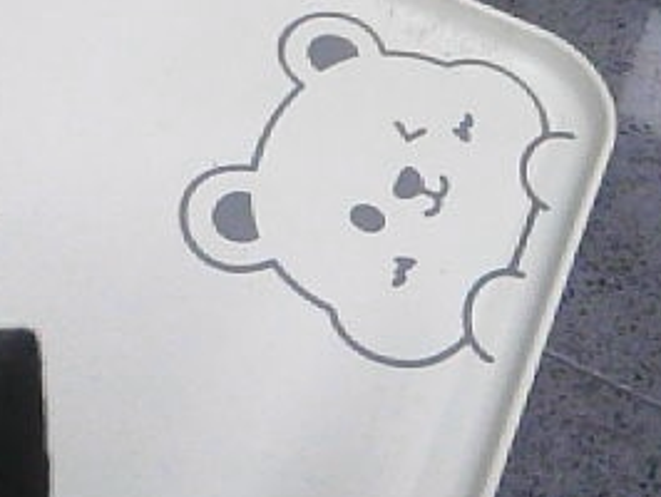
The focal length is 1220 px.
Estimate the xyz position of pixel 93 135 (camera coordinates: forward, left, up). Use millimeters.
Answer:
(370, 71, 34)

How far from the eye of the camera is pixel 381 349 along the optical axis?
1.145ft

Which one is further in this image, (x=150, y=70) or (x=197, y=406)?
(x=150, y=70)

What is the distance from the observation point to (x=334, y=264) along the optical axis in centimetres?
36.0

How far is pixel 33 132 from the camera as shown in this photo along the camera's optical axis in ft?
1.207

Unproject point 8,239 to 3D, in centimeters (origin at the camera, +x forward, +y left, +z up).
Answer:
(35.0, 8.9, 0.3)

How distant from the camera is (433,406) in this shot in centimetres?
34.3

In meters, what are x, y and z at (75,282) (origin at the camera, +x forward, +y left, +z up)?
(0.346, 0.070, -0.009)

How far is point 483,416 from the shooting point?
34.3 centimetres

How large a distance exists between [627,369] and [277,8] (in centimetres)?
16.0

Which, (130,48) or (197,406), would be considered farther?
(130,48)

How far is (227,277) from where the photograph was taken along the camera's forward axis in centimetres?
35.3

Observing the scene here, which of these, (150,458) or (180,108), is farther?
(180,108)

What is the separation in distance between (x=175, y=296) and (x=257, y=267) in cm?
2.5

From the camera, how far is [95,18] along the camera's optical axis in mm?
392

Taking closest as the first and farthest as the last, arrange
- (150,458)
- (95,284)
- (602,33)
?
(150,458) < (95,284) < (602,33)

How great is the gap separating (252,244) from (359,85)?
2.71 inches

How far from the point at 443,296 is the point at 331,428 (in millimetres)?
52

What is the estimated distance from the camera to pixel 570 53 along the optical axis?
0.397 metres

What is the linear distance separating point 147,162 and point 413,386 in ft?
0.335

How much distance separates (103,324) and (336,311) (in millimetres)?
64

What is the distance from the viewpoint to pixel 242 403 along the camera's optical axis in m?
0.335

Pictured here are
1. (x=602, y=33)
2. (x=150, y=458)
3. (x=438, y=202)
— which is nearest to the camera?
(x=150, y=458)
